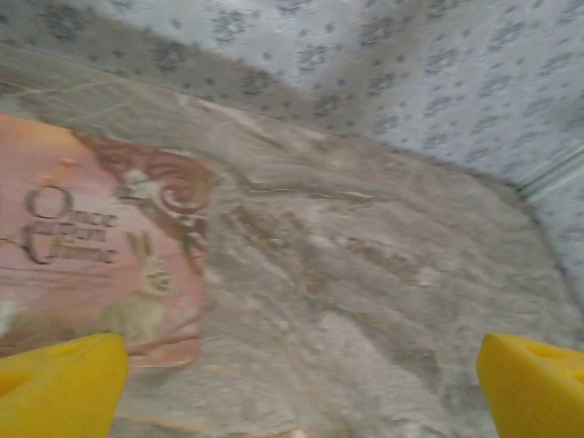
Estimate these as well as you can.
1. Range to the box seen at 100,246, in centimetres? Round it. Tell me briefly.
It's 25 cm away.
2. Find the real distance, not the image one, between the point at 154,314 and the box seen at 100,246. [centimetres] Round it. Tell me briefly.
Straight line: 6 cm.
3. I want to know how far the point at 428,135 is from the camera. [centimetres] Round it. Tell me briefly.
64 cm or so.
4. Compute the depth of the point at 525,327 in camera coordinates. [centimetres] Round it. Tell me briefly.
Approximately 55 cm.
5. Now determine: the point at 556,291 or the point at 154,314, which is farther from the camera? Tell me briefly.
The point at 556,291 sits farther back.
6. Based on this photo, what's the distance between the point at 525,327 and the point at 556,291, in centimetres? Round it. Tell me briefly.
The distance is about 15 cm.
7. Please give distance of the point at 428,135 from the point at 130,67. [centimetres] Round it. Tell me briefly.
Just about 49 cm.
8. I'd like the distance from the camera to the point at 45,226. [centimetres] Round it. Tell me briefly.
Close to 24 cm.
